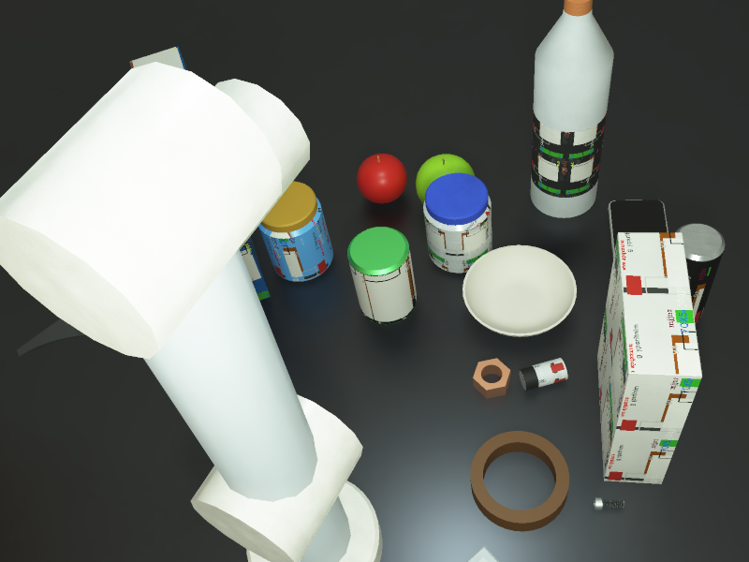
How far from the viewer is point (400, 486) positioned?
0.883 m

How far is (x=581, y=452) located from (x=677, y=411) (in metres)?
0.179

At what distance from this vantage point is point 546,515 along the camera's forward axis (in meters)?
0.819

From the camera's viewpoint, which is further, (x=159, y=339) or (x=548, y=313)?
(x=548, y=313)

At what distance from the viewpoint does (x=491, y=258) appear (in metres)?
1.021

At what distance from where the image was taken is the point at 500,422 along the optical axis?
0.913 m

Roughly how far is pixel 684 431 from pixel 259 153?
0.651m

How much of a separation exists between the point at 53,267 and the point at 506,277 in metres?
0.720

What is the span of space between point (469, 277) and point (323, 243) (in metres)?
0.193

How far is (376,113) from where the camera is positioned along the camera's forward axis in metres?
1.256

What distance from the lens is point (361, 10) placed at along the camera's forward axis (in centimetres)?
142.5

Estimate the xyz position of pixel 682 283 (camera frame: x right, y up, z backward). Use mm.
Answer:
(278, -2, -725)

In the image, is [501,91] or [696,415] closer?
[696,415]

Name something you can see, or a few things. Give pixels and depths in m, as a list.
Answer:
- bolt (607, 503): 0.833 m

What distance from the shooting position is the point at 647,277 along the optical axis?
2.408ft

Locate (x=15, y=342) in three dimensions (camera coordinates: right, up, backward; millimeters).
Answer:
(-480, -82, -1076)

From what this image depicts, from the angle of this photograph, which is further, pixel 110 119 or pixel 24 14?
pixel 24 14

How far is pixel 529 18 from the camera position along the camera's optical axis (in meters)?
1.350
